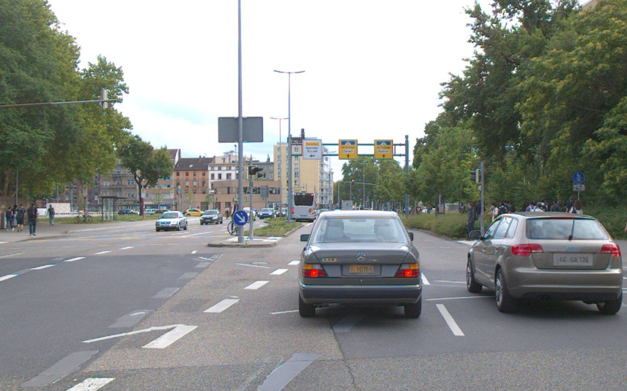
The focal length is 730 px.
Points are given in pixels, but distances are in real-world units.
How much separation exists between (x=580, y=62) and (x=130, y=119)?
1618 inches

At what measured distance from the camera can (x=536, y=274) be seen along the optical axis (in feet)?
32.0

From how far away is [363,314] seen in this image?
10396mm

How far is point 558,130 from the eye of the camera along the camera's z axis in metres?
40.8

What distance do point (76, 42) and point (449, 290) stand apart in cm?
5124

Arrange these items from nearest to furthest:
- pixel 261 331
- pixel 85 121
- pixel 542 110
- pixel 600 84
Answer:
pixel 261 331, pixel 600 84, pixel 542 110, pixel 85 121

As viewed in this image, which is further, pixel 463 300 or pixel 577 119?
pixel 577 119

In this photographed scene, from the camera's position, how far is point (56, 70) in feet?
167

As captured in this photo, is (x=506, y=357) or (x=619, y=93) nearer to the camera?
(x=506, y=357)

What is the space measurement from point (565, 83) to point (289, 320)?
94.1 ft

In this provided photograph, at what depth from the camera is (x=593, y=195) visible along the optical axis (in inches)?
1500

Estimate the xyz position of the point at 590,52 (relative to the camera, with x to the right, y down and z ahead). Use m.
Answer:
(13.48, -6.64, 35.34)

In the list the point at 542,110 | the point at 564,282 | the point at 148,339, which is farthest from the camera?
the point at 542,110

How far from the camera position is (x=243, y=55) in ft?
94.3

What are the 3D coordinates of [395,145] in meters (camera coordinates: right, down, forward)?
(7.48, -4.37, 66.98)

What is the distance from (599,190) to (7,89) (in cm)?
3571

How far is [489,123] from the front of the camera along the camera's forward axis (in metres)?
55.3

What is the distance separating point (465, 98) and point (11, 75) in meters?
31.1

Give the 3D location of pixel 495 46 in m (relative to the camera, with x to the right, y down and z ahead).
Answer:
(12.97, -10.16, 52.14)

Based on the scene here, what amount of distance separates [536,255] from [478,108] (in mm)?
45043

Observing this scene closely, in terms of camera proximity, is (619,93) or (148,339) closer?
(148,339)

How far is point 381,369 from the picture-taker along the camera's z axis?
270 inches

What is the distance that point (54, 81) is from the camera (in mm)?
53441
